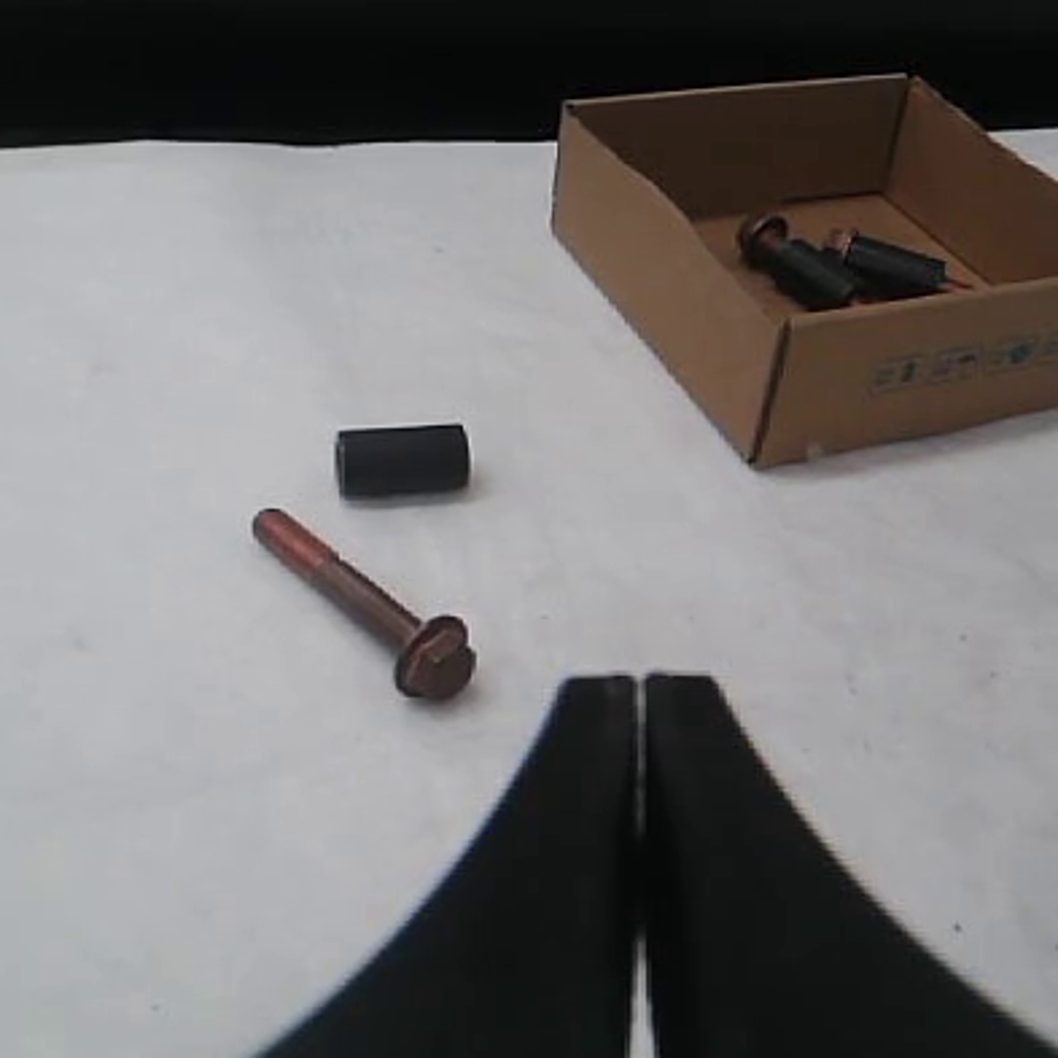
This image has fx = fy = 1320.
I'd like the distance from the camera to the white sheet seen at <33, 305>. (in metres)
0.396 metres

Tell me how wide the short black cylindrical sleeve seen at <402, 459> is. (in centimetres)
1.8 centimetres

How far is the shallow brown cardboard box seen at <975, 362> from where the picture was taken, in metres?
0.396 metres

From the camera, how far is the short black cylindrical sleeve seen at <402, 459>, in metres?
0.343 metres

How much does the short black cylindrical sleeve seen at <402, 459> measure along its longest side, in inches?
1.4 inches

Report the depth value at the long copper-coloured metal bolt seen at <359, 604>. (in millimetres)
303 millimetres

